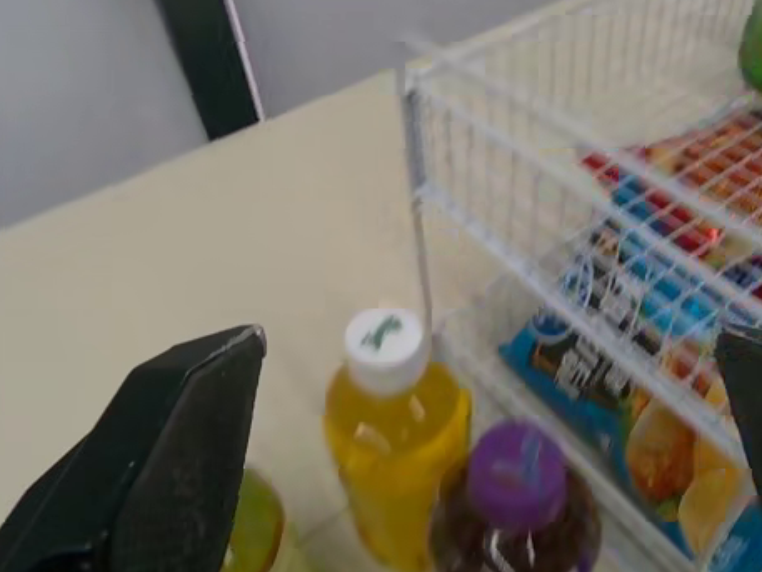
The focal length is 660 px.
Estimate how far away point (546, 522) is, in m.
0.208
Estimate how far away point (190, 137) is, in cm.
76.3
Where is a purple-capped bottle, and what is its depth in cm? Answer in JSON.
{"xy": [516, 532], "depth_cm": 21.0}
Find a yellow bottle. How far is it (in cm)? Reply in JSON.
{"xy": [396, 407], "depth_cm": 25.0}
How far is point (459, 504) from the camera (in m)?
0.225
